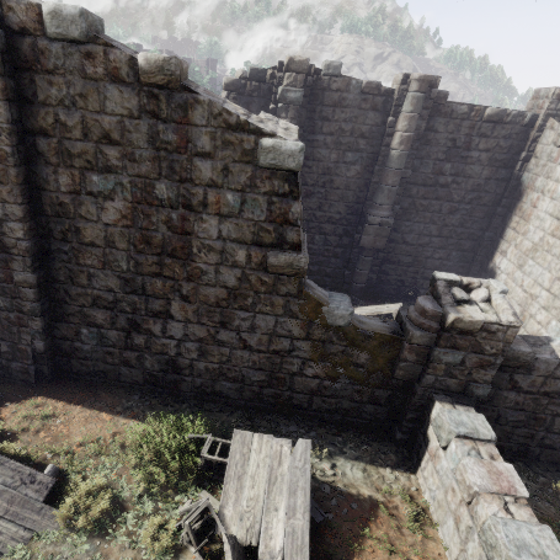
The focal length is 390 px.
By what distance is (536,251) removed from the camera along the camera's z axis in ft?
45.3

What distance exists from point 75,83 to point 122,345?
5067 millimetres

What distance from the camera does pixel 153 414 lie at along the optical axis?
8.32 m

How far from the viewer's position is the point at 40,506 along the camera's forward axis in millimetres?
5612

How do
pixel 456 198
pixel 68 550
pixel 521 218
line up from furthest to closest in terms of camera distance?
pixel 456 198
pixel 521 218
pixel 68 550

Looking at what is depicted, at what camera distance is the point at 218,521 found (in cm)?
583

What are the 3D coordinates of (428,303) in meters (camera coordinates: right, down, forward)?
(2.93, 0.51, 8.10)

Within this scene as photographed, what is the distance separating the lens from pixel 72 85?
21.2 feet

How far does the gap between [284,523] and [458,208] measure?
14256 mm

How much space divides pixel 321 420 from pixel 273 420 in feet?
3.79

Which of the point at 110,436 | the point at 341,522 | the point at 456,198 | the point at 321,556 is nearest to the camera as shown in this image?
the point at 321,556

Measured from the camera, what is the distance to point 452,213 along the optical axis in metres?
16.6

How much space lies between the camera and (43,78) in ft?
21.1

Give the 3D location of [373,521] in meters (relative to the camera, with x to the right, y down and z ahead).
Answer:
(1.67, 4.34, 6.85)

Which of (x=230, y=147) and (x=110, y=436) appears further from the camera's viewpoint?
(x=110, y=436)

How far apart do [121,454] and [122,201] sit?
15.7ft

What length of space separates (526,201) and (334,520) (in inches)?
523

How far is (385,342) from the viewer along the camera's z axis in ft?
26.8

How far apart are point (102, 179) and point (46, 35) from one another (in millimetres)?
2181

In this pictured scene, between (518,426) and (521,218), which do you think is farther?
(521,218)

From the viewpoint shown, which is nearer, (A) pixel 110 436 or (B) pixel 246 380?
(A) pixel 110 436

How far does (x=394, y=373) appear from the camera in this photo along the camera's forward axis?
27.4 ft

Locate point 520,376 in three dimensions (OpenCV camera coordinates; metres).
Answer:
(4.92, 2.02, 8.41)
